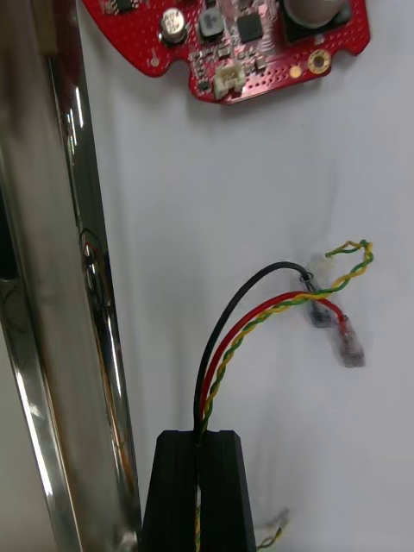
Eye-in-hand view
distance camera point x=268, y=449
about 144 mm
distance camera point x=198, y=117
about 108 mm
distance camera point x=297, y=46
about 92 mm
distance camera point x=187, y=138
about 111 mm
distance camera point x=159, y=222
about 121 mm
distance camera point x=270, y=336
about 128 mm
